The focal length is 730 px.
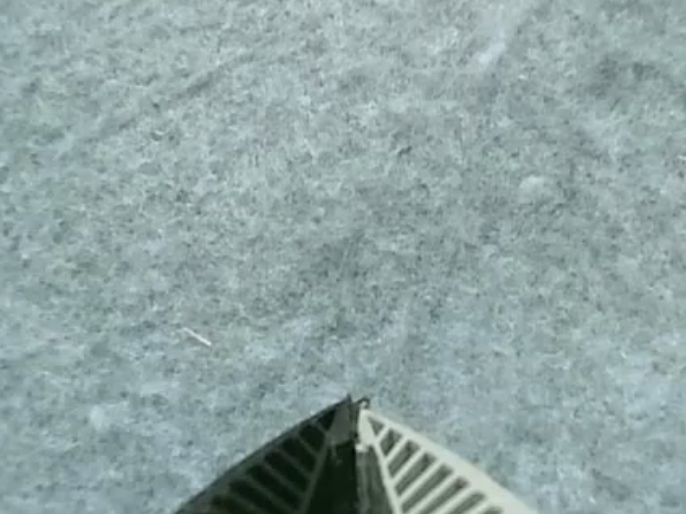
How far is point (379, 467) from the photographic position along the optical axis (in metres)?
0.107

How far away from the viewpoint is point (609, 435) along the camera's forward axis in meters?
0.129

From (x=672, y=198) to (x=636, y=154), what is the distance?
11 millimetres

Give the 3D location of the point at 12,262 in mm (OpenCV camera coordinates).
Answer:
(-65, 1, 151)

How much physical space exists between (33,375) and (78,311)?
0.015 meters

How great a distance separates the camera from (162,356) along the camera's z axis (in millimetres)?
144

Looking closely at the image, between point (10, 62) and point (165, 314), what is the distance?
2.48 inches

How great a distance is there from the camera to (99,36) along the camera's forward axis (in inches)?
6.22

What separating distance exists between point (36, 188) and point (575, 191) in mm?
107

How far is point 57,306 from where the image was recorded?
14.8 centimetres

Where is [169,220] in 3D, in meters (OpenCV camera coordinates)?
(-0.034, -0.007, 0.148)

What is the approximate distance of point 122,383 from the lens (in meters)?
0.144

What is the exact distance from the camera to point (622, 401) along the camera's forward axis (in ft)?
0.425

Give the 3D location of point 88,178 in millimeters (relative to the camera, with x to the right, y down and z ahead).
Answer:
(-51, -15, 152)

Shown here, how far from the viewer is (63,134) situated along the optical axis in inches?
6.10

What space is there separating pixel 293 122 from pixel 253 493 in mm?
76

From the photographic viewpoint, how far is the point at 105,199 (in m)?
0.151
